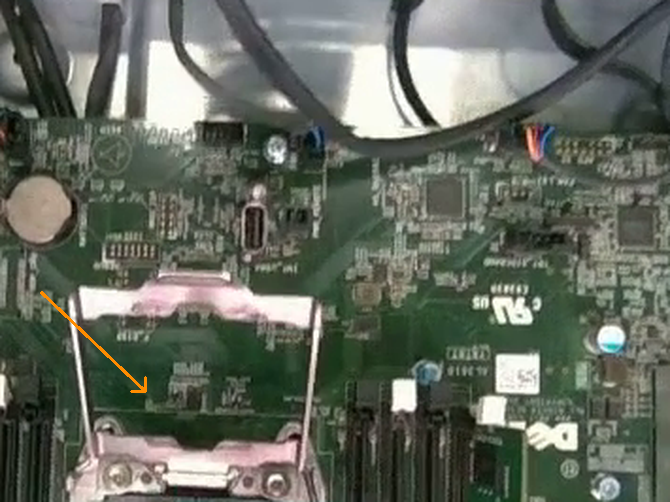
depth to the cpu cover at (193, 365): 0.219 metres.
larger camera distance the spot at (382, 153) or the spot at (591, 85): The spot at (591, 85).
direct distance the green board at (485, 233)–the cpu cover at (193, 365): 0.097 metres.
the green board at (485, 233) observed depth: 0.236 metres.
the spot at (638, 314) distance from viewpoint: 0.237 metres.
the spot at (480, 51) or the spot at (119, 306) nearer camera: The spot at (119, 306).
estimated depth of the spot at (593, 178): 0.228 metres.
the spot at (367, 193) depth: 0.234 metres.
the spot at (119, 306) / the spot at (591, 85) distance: 0.167 metres.
